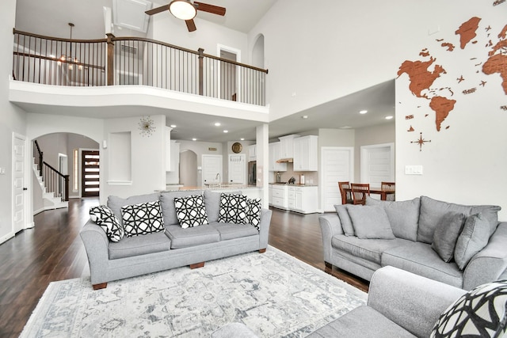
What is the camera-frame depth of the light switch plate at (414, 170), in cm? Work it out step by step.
Edges: (404, 170), (422, 170)
Actual size across the line of sight ≈ 24.7 cm
Apparent size = 422 - 404 = 18 px
Focal length ≈ 230 px
Distance = focal length * actual size / apparent size = 230 * 24.7 / 18 = 315.6 cm
